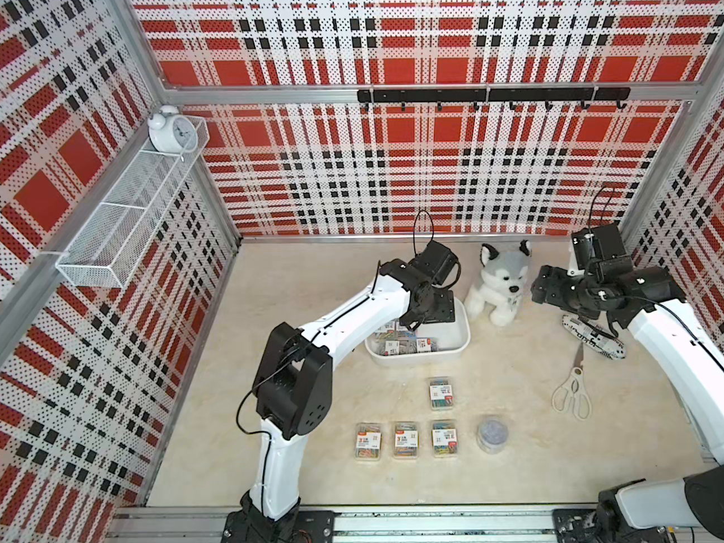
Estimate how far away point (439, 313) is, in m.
0.824
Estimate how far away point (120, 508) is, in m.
0.787
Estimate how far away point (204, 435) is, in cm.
87.2
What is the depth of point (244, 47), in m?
0.851
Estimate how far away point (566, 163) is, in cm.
110.0
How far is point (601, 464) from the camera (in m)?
0.836
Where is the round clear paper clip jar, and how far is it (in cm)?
(491, 434), 84.2 cm
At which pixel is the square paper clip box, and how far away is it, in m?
(444, 435), 0.844 m
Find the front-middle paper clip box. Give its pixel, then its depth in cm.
(370, 434), 84.7 cm
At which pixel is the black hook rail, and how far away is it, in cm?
(511, 96), 91.2 cm
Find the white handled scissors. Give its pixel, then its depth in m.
(575, 391), 0.923 m
